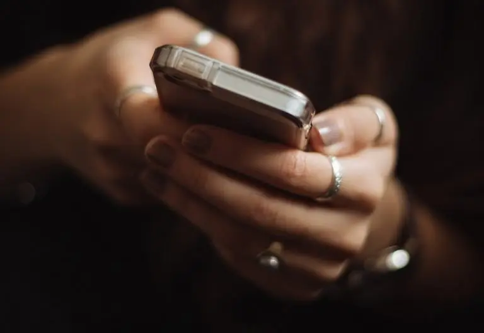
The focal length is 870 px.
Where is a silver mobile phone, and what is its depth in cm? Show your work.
Pixel: (230, 98)
Edges: (150, 66), (310, 128)
Size in the image = √((310 - 150)² + (128 - 66)²) = 172 px
Actual size ≈ 6.9 cm
Depth = focal length × actual size / size in the image = 870 × 6.9 / 172 = 34.9 cm
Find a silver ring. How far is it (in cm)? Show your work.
Pixel: (334, 178)
Edges: (330, 198), (337, 159)
Size in the image = √((337 - 330)² + (198 - 159)²) = 40 px
Actual size ≈ 1.9 cm
Depth = focal length × actual size / size in the image = 870 × 1.9 / 40 = 41.3 cm
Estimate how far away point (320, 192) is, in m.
0.407
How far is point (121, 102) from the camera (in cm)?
43.8
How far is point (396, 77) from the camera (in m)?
0.561
